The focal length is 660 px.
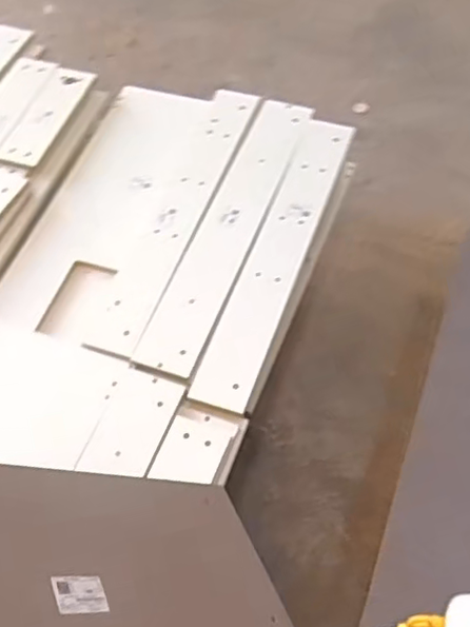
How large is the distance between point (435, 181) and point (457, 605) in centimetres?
135.6

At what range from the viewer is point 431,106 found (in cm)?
209.3

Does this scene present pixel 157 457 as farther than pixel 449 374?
No

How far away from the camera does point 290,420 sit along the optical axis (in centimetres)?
152.8

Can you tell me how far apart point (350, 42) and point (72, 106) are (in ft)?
2.988

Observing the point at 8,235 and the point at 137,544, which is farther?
the point at 8,235

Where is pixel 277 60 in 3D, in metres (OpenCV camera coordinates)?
(0.134, -0.788, 2.164)

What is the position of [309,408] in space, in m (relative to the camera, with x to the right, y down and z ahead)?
(0.184, 0.236, 1.624)

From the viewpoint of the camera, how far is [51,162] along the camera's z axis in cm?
162.0

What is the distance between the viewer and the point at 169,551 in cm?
74.7

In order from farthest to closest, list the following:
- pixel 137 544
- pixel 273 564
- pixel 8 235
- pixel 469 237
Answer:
pixel 469 237
pixel 8 235
pixel 273 564
pixel 137 544

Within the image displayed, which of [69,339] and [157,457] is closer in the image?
[157,457]

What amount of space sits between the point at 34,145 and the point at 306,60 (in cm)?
95.7

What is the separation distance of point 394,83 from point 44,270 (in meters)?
1.253

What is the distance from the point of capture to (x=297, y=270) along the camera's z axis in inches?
56.52

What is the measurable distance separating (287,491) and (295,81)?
1327 mm

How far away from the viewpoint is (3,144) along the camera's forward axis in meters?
1.616

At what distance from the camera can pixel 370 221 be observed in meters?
1.847

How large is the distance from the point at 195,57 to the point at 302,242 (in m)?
1.034

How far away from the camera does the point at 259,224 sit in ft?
4.878

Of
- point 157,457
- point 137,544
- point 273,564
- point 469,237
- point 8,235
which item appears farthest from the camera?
point 469,237

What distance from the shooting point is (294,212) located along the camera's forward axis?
1.499 meters

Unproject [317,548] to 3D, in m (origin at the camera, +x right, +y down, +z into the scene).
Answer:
(0.172, 0.488, 1.333)
